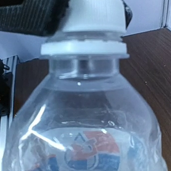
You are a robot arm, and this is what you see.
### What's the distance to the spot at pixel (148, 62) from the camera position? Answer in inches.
21.7 inches

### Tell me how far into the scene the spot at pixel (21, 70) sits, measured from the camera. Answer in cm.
60.7 centimeters

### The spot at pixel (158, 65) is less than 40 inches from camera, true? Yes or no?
Yes

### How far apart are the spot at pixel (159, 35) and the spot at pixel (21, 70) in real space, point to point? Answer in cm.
59.4 centimeters

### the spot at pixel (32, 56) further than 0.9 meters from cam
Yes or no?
No

